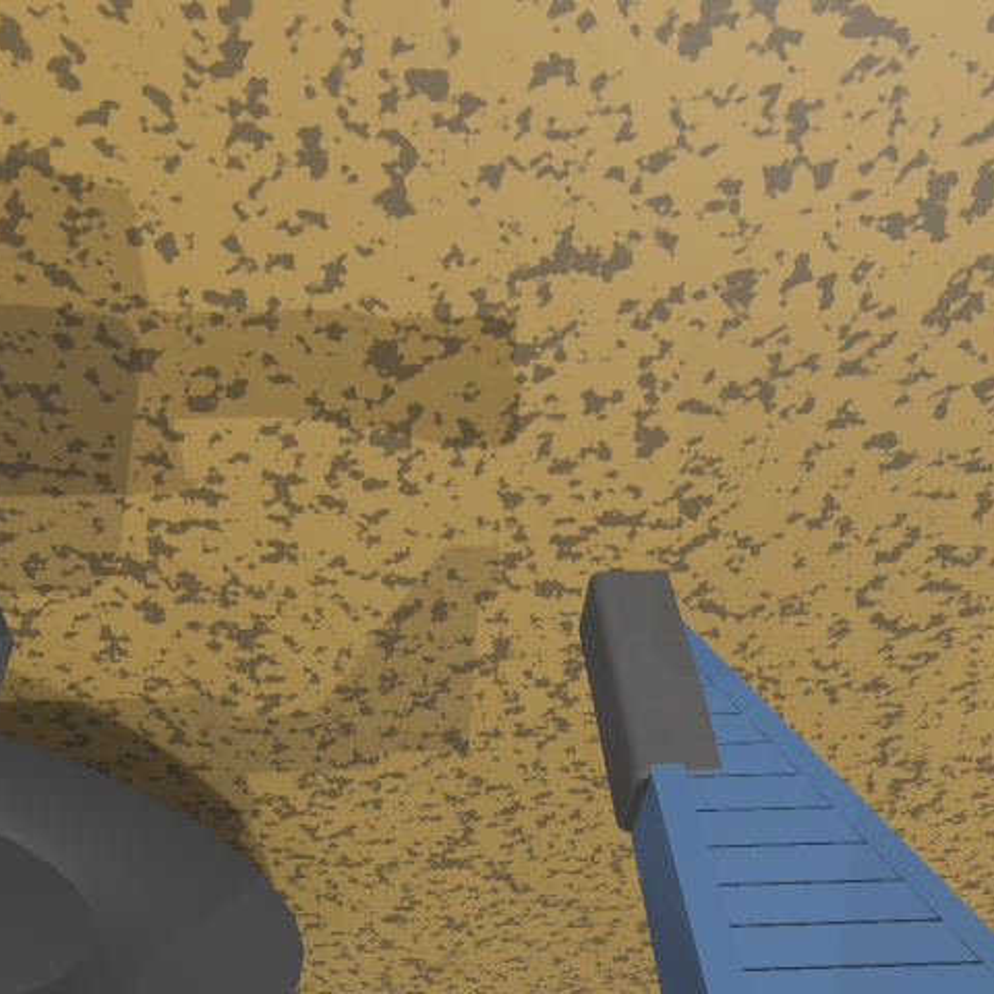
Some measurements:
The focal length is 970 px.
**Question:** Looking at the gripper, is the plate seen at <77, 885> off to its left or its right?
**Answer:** Pretty sure it's left.

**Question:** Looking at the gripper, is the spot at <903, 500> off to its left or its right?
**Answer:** Pretty sure it's right.

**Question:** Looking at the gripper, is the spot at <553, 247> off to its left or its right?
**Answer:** Pretty sure it's right.

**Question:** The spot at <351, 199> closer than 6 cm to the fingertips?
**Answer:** Yes.

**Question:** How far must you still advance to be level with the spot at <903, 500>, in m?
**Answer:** Roughly 0.030 m ahead of the tips.

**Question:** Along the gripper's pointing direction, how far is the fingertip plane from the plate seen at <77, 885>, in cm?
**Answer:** 2.5 cm or so.

